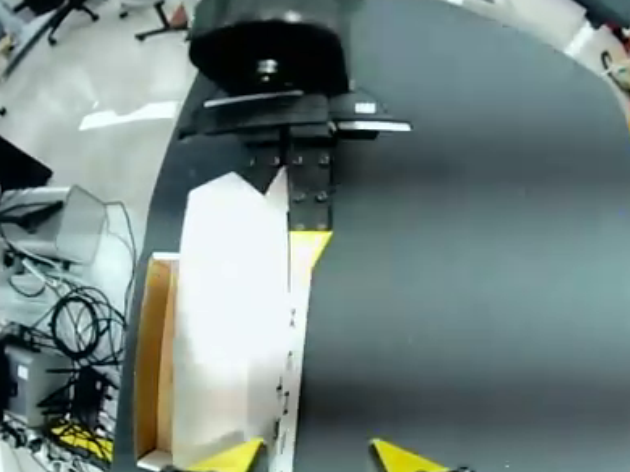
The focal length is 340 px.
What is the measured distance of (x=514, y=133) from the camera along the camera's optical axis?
1.223 feet

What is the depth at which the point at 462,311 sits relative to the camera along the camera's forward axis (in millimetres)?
305

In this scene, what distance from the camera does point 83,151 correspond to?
4.139 feet

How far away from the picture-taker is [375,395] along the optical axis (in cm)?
28.2

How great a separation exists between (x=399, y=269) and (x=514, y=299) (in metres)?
0.132

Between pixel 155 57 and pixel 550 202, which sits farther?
pixel 155 57

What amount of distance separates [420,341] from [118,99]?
5.483ft

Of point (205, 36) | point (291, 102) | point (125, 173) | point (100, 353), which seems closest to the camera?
point (205, 36)

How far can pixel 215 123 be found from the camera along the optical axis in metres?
0.185

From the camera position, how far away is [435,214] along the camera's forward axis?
335 millimetres

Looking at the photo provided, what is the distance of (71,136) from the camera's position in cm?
130.2

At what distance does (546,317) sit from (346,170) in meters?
0.270

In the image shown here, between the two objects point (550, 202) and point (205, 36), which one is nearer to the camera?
point (205, 36)

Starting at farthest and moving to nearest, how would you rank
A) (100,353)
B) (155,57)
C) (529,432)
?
(155,57)
(100,353)
(529,432)

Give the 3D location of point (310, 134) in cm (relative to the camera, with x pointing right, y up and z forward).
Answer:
(-0.2, 5.7, 18.3)

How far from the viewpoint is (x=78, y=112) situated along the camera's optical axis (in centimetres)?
135.4

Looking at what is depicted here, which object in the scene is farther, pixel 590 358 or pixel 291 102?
pixel 590 358

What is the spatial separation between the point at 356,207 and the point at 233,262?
22.4 cm

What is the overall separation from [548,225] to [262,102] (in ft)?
1.126

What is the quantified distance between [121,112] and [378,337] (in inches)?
60.97

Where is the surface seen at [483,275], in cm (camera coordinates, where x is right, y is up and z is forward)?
(17.3, -3.4, 31.6)

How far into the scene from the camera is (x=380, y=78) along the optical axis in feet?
1.282

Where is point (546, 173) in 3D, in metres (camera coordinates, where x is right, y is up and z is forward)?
(0.291, 0.097, 0.356)
